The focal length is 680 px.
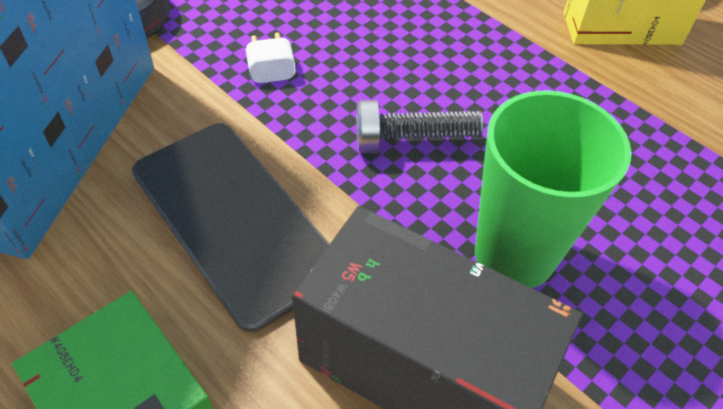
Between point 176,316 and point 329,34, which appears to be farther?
point 329,34

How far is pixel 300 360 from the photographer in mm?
400

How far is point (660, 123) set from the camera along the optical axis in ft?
1.725

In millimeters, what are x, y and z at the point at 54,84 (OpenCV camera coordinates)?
(-190, -74, 424)

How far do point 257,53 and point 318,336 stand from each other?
0.839 feet

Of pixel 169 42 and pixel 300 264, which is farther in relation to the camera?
pixel 169 42

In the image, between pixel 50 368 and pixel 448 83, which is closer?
pixel 50 368

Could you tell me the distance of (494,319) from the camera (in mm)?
333

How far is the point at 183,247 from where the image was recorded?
0.441 metres

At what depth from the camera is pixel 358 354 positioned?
34.8 cm

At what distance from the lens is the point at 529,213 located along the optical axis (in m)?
0.359

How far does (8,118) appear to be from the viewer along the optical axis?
1.272 ft

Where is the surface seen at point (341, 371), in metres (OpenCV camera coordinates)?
(-0.011, 0.093, 0.378)

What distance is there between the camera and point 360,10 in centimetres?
59.8

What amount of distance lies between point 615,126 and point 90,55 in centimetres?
33.3

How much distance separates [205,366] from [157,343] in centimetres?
3.6

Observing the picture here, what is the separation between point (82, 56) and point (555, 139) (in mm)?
305
